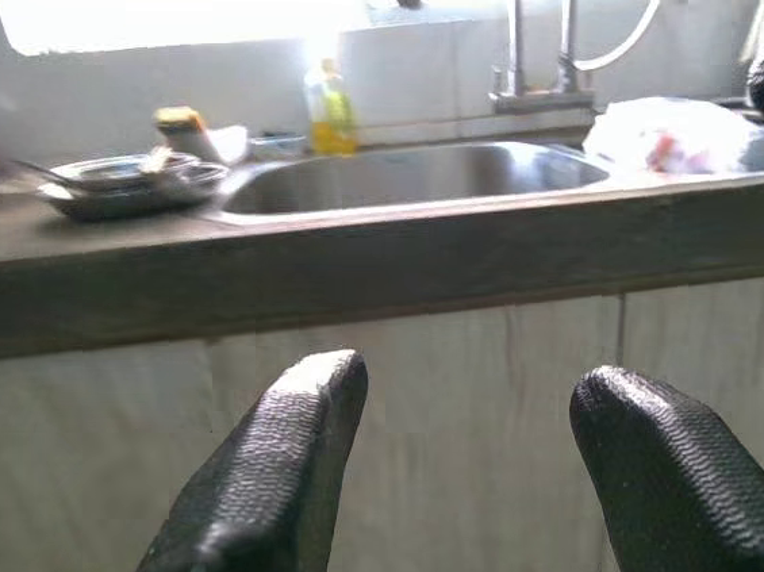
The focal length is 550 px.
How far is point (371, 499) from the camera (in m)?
0.622
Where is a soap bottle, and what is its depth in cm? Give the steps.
Position in the image: (334, 127)
Edges: (309, 109), (351, 104)
Size in pixels = √((351 - 309)² + (109 - 104)²) = 42 px
Physical size ≈ 6.9 cm
Distance = focal length × physical size / size in pixels = 550 × 6.9 / 42 = 90.4 cm
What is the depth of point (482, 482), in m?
0.623
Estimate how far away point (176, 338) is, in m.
0.514
